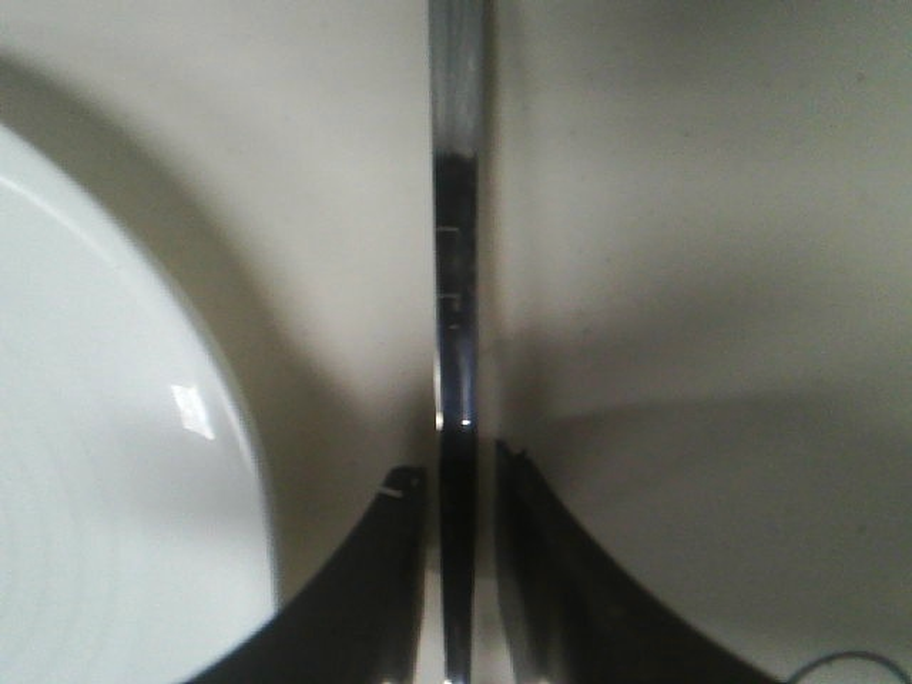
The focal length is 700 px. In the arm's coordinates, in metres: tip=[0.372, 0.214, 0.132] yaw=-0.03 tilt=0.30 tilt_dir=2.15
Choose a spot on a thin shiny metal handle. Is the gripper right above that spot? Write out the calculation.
Thin shiny metal handle: at (458, 535)
Where the gripper would land: (476, 502)
Offset right in the picture ≈ -0.004 m
Offset up in the picture ≈ -0.006 m
Picture right, in the arm's axes = (cos(yaw), sin(yaw)) = (cos(-0.03), sin(-0.03)) = (1.000, -0.030)
Picture up, in the arm's axes = (-sin(yaw), cos(yaw)) = (0.030, 1.000)
Move = offset right * picture right + offset up * picture up = -0.004 * (1.000, -0.030) + (-0.006) * (0.030, 1.000) = (-0.004, -0.006) m
Goal = tip + move = (0.372, 0.214) + (-0.004, -0.006) = (0.368, 0.208) m
Distance to move = sqrt((-0.004)^2 + (-0.006)^2) = 0.007 m
Lined up (within 0.02 m)? 0.007 < 0.02, so yes
